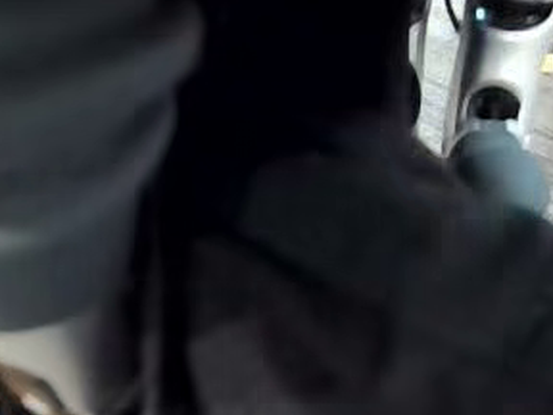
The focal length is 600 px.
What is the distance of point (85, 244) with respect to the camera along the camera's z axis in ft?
0.242

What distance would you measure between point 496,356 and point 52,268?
0.186 ft

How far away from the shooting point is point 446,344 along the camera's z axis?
7.8 cm

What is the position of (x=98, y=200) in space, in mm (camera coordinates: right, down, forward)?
(-19, 0, 71)

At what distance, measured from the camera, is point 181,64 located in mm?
69

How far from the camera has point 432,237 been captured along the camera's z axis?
0.081 meters

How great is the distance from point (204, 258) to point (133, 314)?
17 millimetres

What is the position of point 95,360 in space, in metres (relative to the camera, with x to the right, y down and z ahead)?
(-0.028, 0.024, 0.096)

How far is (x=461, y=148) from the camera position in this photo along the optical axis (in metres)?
0.125

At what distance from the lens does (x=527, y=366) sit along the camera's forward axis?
75 millimetres

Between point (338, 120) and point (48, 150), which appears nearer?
point (48, 150)

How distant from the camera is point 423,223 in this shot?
0.081 m

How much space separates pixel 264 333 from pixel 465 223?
0.033 meters

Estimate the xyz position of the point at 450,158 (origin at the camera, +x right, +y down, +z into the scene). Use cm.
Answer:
(3.7, -1.1, 12.6)

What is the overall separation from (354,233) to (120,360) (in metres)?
0.044

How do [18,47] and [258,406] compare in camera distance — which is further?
[258,406]

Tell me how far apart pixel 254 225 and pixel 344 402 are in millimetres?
29

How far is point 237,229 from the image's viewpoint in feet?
0.287

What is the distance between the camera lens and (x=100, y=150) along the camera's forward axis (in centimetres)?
6.8
